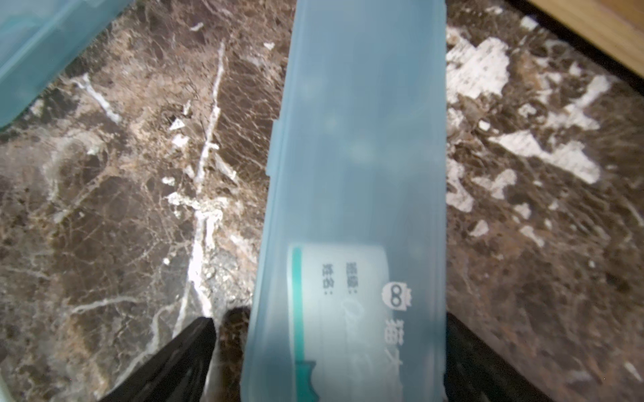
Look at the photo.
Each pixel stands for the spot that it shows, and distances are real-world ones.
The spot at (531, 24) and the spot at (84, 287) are 10.6 inches apart.
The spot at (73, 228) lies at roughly 4.7 inches from the camera.
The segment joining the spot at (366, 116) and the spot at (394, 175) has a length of 1.3 inches.
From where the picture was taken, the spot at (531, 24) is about 4.9 inches away.
